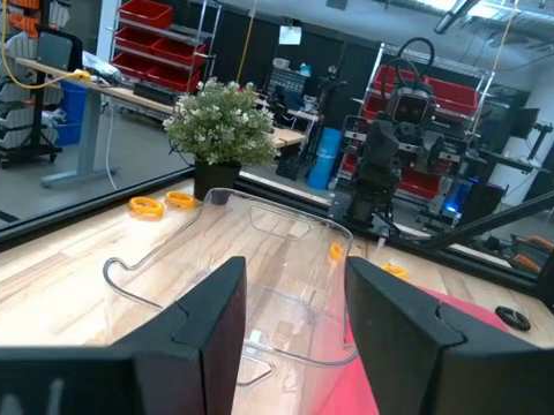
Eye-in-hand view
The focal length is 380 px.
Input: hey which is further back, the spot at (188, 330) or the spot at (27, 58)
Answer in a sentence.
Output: Ranking the spot at (188, 330) and the spot at (27, 58) by depth, the farther comes out as the spot at (27, 58).
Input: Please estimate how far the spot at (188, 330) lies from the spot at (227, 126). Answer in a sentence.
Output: The distance separating the spot at (188, 330) and the spot at (227, 126) is roughly 24.6 in.
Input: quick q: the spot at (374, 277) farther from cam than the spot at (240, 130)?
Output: No.
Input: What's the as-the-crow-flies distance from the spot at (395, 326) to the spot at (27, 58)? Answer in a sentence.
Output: A straight line from the spot at (395, 326) to the spot at (27, 58) would be 114.9 in long.
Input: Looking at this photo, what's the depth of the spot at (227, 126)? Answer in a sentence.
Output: From where the picture was taken, the spot at (227, 126) is about 26.1 in away.
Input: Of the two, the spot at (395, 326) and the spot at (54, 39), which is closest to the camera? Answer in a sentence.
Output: Checking the spot at (395, 326) against the spot at (54, 39), the one with less depth is the spot at (395, 326).
